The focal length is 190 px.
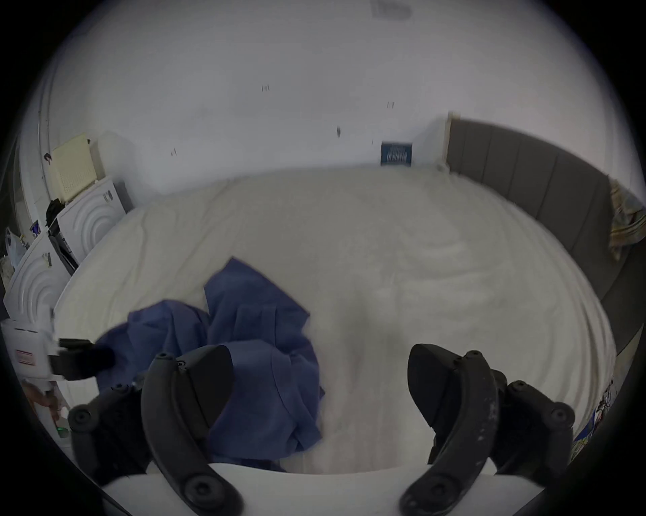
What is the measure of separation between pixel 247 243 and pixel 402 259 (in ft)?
0.978

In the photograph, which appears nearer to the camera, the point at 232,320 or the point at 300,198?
the point at 232,320

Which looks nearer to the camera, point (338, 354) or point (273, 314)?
point (338, 354)

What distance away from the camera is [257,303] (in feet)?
0.825

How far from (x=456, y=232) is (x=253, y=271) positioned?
0.405 m

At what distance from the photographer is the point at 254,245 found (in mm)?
365

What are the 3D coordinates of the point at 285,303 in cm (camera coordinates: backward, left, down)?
(-25.6, 5.2, 6.3)

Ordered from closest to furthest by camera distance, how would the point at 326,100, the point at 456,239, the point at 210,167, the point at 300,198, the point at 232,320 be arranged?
the point at 232,320, the point at 456,239, the point at 300,198, the point at 326,100, the point at 210,167

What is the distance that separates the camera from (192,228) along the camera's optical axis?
0.452 metres

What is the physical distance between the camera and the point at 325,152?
88.6 centimetres

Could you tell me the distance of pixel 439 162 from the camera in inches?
31.35

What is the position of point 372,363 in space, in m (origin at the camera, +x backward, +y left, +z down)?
(-0.190, -0.056, 0.118)

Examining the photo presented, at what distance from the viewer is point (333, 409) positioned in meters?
0.156

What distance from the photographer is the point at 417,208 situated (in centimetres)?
42.4

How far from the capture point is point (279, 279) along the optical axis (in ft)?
0.965

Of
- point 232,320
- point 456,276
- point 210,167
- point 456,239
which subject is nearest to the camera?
point 232,320

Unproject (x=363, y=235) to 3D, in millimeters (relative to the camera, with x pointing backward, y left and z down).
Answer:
(-361, -78, -45)

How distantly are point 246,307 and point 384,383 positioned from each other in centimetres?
19.5

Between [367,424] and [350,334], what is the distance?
0.109 m

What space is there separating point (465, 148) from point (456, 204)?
1.419 ft

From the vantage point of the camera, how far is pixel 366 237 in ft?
1.162

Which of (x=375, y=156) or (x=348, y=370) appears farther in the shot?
(x=375, y=156)

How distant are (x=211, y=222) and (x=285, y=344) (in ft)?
1.381
